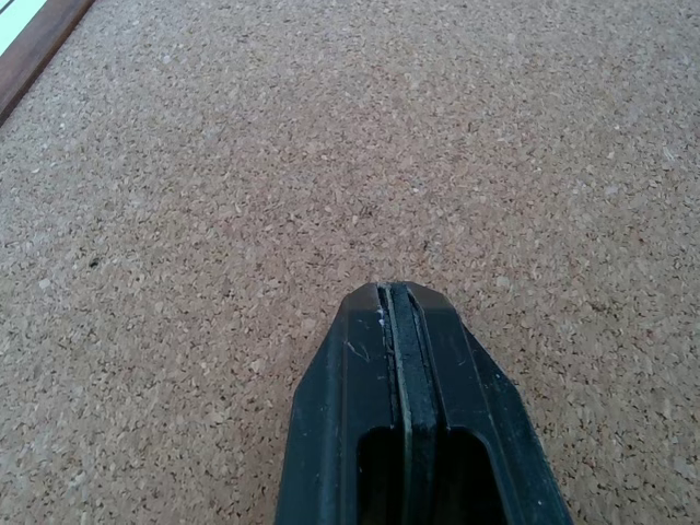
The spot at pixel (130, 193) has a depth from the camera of 131 millimeters.
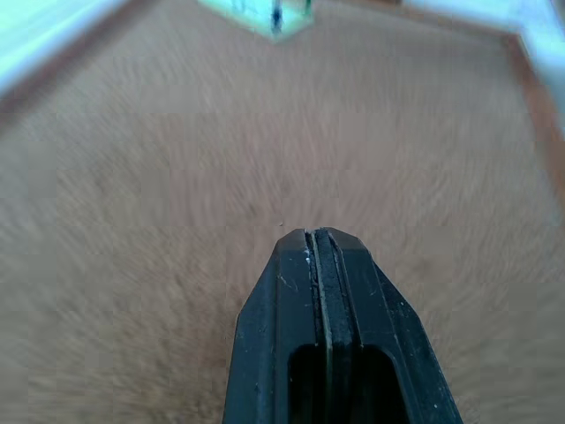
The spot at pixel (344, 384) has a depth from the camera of 60 millimeters.
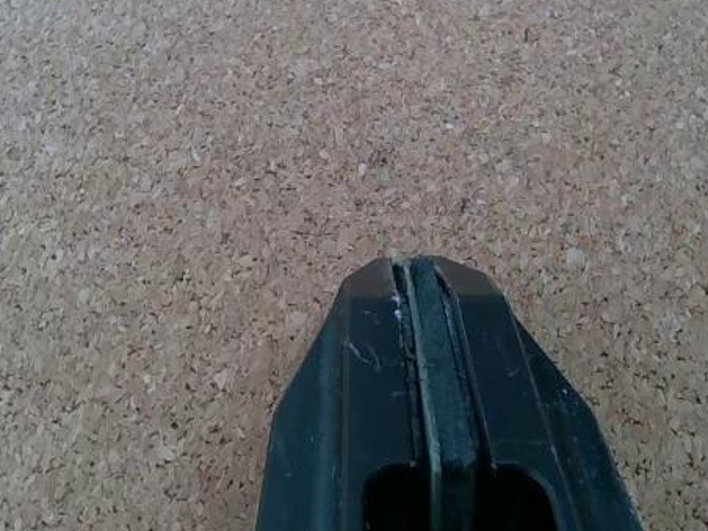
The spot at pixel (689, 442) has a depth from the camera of 97 millimeters.
